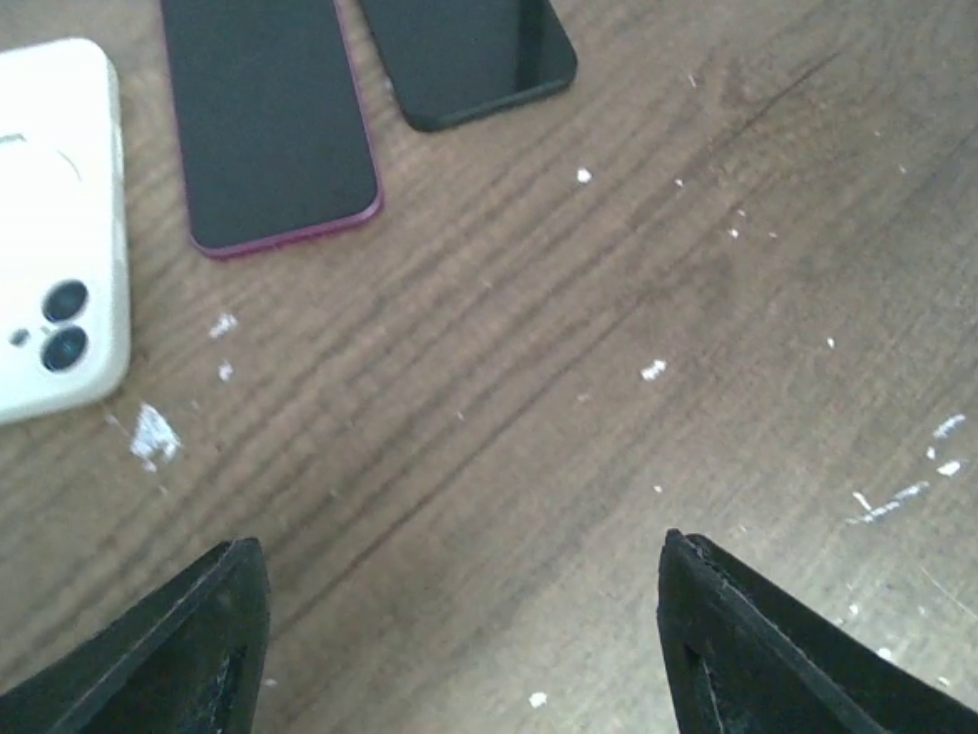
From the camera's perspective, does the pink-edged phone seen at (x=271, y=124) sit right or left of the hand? Left.
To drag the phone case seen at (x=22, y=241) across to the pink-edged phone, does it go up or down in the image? Up.
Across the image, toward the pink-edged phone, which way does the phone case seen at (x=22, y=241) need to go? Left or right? Right.
